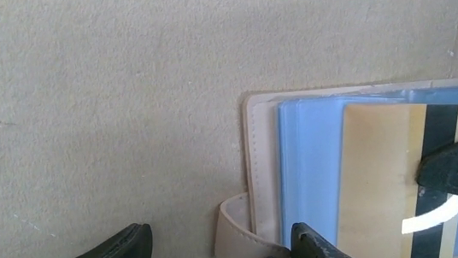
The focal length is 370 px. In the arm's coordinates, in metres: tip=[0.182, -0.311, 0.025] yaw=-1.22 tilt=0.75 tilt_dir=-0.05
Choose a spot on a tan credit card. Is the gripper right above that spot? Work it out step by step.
Tan credit card: at (400, 243)
Where the gripper would land: (215, 228)
Offset right in the image ≈ 0.093 m
Offset up in the image ≈ -0.016 m
Image right, in the arm's axes = (cos(yaw), sin(yaw)) = (cos(-1.22), sin(-1.22)) = (0.344, -0.939)
Image up, in the arm's axes = (-sin(yaw), cos(yaw)) = (0.939, 0.344)
Move = offset right · image right + offset up · image up = 0.093 · (0.344, -0.939) + (-0.016) · (0.939, 0.344) = (0.017, -0.093) m
New position = tip + move = (0.182, -0.311) + (0.017, -0.093) = (0.199, -0.404) m
Distance to move = √(0.017² + (-0.093)²) = 0.095 m
Lined up (within 0.02 m)? 0.095 ≥ 0.02, so no
